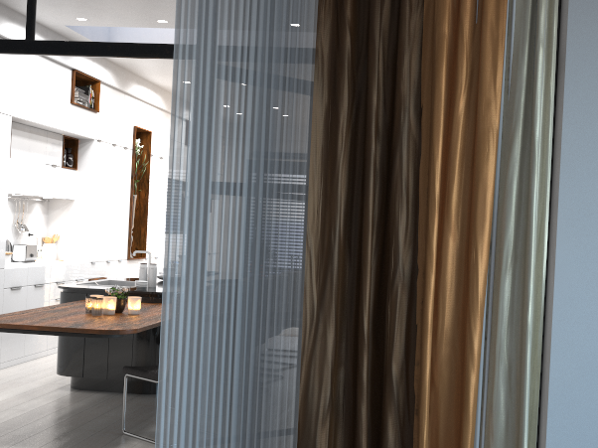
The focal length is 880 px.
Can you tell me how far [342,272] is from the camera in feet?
9.76

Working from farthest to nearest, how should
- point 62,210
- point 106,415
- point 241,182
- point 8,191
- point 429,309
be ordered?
1. point 62,210
2. point 8,191
3. point 106,415
4. point 241,182
5. point 429,309

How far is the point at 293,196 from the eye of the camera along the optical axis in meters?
3.12

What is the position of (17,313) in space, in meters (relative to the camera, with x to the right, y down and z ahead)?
(-1.92, 0.61, 6.14)

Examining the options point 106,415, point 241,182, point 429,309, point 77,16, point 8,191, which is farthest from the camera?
point 8,191

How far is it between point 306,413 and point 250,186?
823 mm

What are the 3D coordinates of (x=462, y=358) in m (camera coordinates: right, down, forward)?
(0.55, 0.45, 2.93)

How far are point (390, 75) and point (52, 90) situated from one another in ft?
22.8

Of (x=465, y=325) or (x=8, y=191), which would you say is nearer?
(x=465, y=325)

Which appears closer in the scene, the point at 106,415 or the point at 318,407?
the point at 318,407

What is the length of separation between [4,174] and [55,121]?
1.18 meters

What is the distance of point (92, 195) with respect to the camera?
10.5 metres

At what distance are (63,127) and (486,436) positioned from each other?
7.55m

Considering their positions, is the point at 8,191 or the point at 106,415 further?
the point at 8,191

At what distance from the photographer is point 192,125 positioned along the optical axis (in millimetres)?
3175

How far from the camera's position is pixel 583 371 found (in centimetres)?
298

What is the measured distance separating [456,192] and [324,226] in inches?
18.3

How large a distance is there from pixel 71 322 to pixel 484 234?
3.56 metres

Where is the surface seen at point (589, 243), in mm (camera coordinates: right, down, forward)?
(1003, 68, 2981)

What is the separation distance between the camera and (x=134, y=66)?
35.8 ft

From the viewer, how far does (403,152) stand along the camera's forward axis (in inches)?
117

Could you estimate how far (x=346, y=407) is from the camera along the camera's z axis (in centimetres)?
298

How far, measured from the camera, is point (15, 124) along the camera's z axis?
29.6ft
